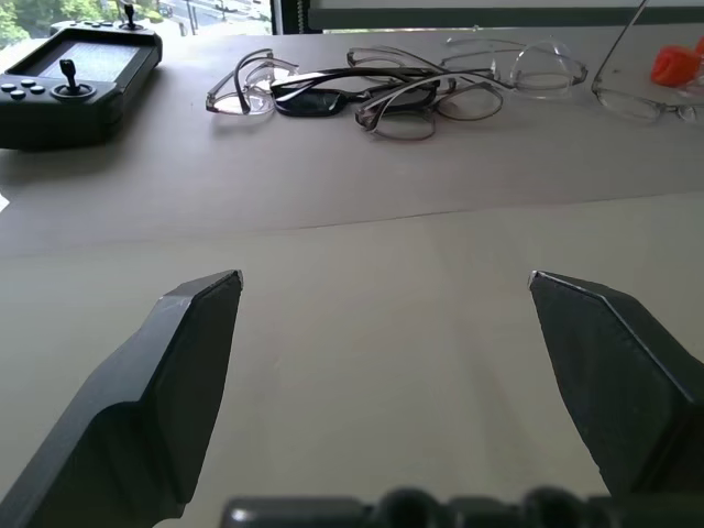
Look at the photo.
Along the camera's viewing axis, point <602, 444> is 0.072 m out.
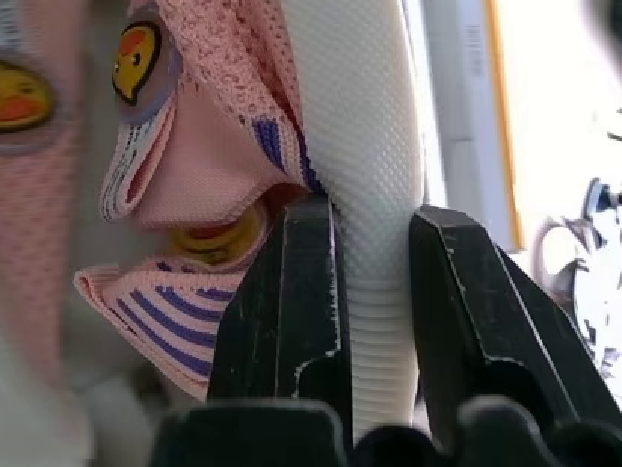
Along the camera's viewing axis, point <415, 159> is 0.097 m out.
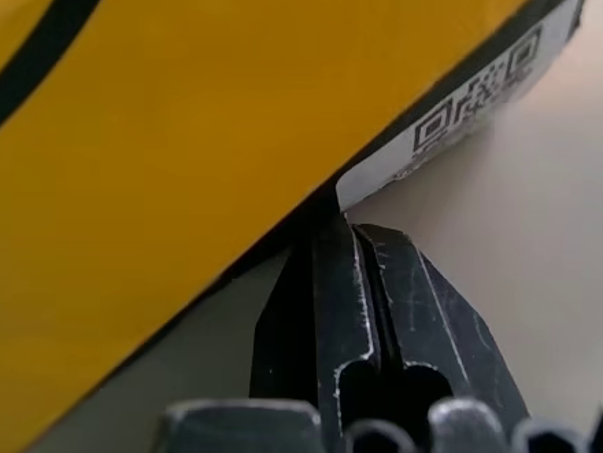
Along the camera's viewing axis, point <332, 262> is 0.073 m out.
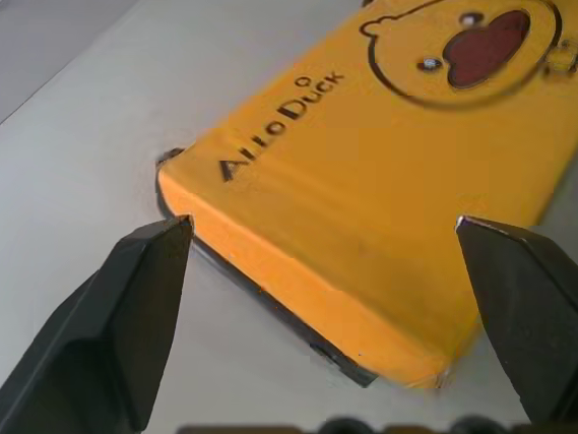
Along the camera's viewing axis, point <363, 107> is 0.196 m out.
